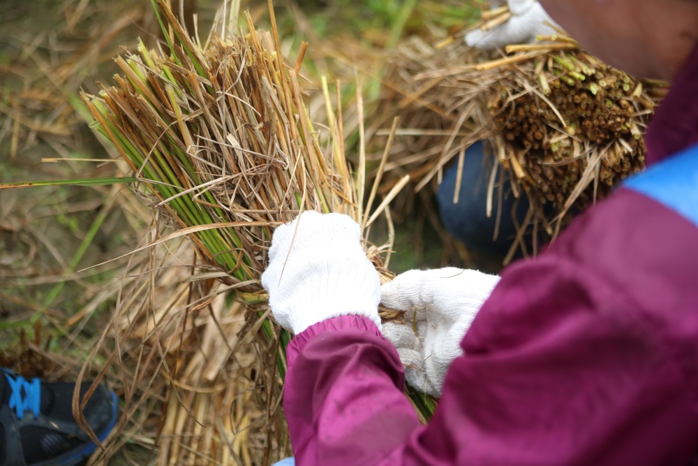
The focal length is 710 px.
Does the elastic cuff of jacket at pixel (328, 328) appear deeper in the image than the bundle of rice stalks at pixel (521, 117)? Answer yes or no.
No.
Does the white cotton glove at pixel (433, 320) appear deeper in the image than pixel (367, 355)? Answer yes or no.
Yes.
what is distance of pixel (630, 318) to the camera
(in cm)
43.6 centimetres.
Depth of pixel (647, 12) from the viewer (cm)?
48.5 centimetres.
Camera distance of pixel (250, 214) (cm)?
72.2 centimetres.
